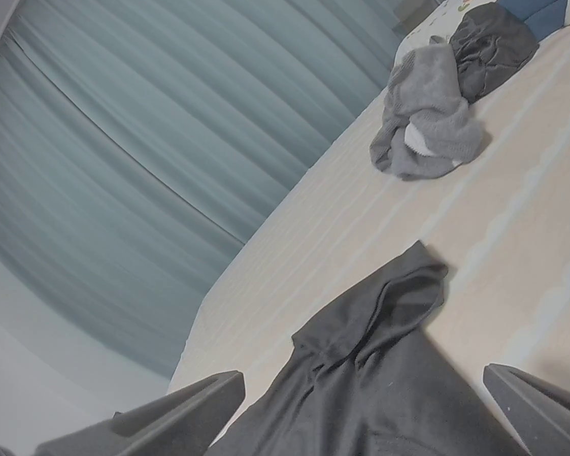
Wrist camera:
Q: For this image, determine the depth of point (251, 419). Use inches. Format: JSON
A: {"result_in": 10.7}
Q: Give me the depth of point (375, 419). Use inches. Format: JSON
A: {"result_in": 5.8}
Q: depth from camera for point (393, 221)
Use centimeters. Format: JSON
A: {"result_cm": 30.1}
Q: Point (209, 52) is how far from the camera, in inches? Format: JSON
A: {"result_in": 50.8}
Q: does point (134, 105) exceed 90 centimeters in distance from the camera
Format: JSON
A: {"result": true}
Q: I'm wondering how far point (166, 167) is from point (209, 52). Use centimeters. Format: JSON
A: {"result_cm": 66.8}
